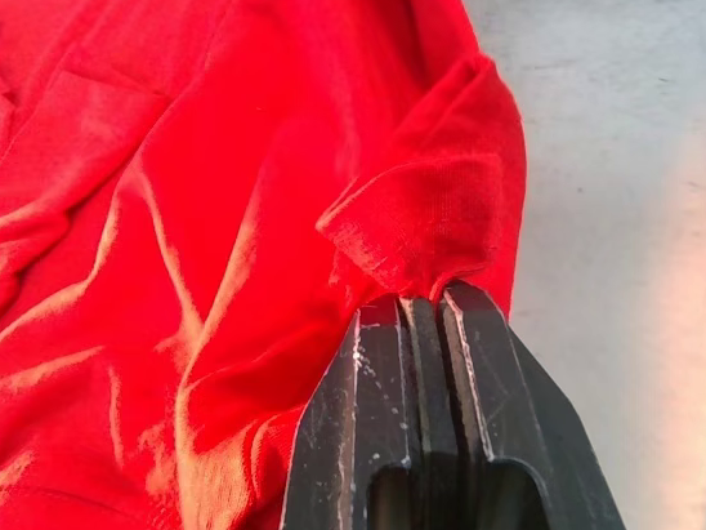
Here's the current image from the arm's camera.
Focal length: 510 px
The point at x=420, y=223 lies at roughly four inches from the camera.
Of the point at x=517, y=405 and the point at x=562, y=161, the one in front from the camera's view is the point at x=517, y=405.
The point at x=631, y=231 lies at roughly six inches from the camera.
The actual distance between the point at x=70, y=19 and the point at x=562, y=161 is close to nine inches.
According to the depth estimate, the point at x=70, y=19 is nine inches from the camera.
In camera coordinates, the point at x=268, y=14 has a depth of seven inches.
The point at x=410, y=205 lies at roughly four inches from the camera.
